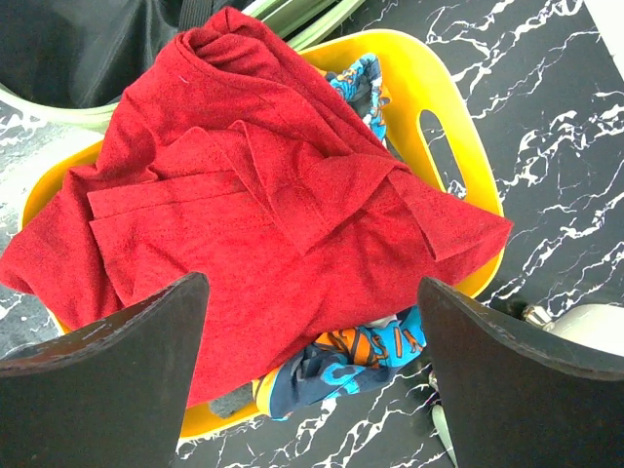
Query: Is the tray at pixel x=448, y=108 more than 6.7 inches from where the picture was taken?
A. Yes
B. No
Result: A.
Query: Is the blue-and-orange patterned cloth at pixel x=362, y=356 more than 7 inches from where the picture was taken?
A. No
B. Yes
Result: B.
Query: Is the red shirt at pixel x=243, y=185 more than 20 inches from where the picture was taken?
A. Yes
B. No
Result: B.
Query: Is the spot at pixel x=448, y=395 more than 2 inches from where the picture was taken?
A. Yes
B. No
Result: A.
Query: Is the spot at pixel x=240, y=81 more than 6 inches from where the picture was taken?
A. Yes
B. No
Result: A.
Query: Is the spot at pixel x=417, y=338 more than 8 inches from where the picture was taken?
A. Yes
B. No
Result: A.
